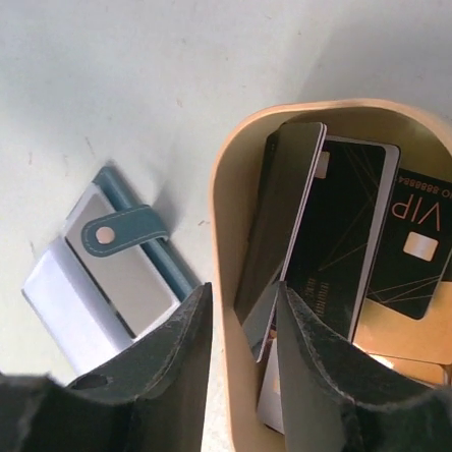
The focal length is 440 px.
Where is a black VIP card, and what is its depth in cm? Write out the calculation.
Pixel: (426, 214)
Endpoints: (398, 310), (435, 179)
Apparent size = √((435 - 398)² + (310 - 179)²) = 136 px
True size ≈ 5.2 cm
Distance = focal length × true size / apparent size = 440 × 5.2 / 136 = 16.8 cm
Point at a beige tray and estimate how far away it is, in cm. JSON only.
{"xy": [380, 121], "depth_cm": 15.8}
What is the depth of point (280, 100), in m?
0.204
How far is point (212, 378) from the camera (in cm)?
27.3
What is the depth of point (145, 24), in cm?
23.4
